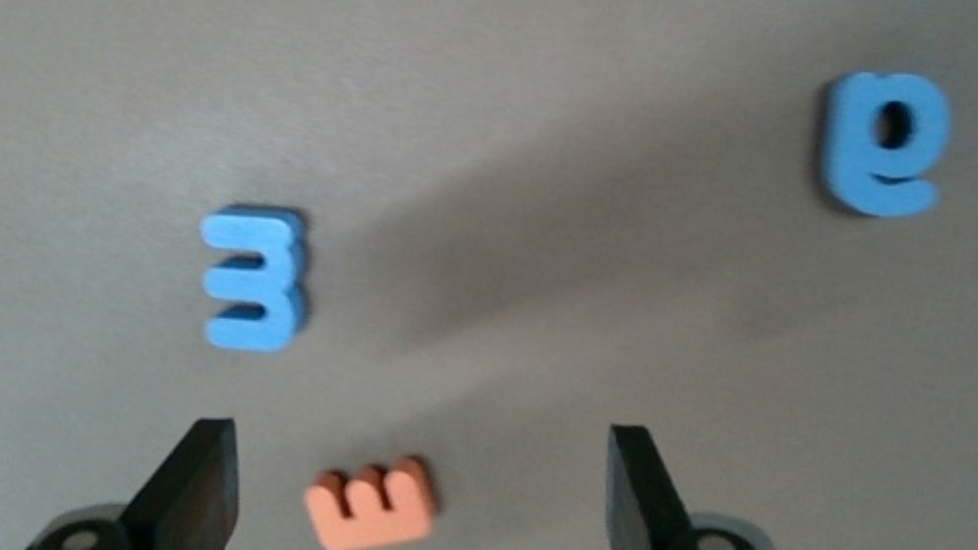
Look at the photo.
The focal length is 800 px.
> Estimate how much forward motion is left before the fingertips draw level with the small blue foam letter located at (x=890, y=123). (in centimeters)
around 3.1cm
> Is the small blue foam letter located at (x=890, y=123) on the gripper's right or left side?
right
> vertical offset of the small blue foam letter located at (x=890, y=123) from the tool axis in the gripper's own frame, in centimeters?
7.2cm up
